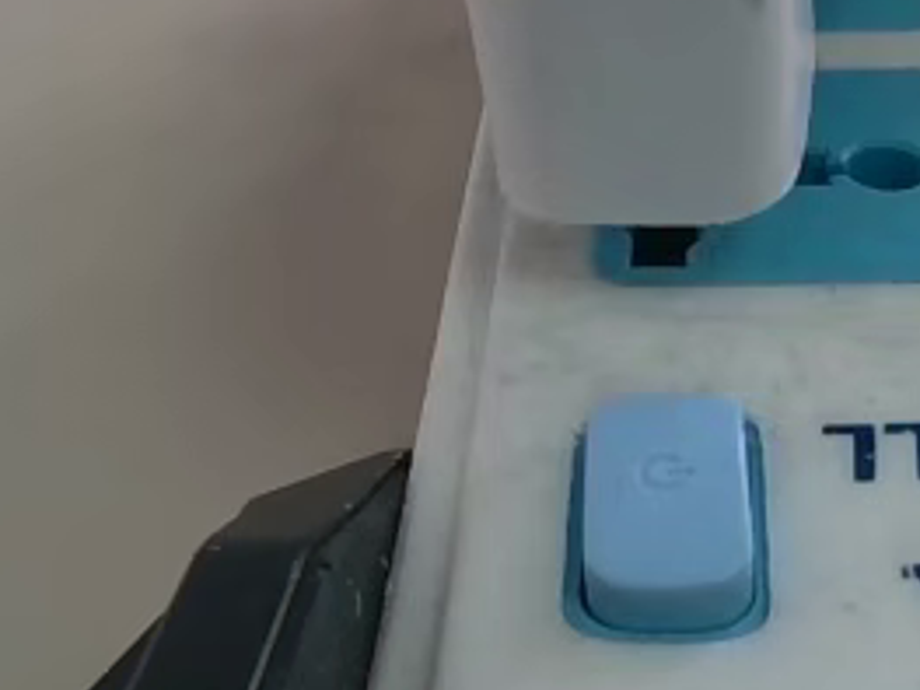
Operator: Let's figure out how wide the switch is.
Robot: 11 mm.
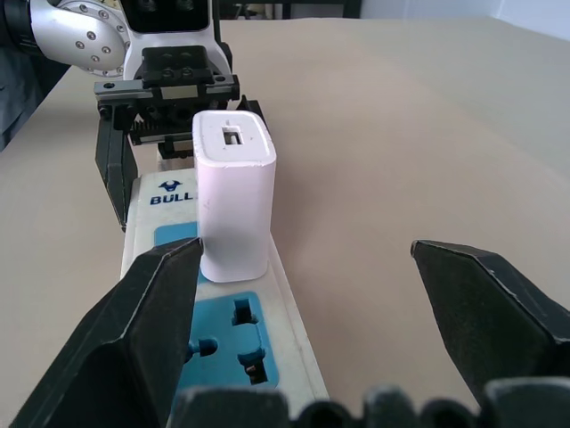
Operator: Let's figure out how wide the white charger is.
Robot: 24 mm.
